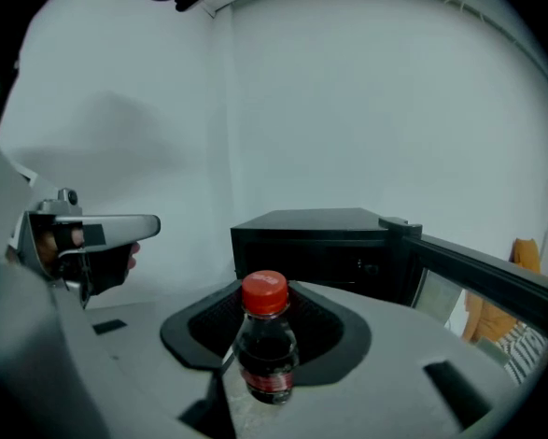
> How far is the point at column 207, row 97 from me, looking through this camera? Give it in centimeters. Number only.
59.3
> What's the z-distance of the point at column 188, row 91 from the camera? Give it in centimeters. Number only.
47.7
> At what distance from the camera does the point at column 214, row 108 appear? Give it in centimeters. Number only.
60.0
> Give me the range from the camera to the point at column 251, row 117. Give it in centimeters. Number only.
59.2
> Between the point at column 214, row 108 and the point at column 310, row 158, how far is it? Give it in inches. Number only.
23.0
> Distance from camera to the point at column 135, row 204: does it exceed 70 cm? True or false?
false
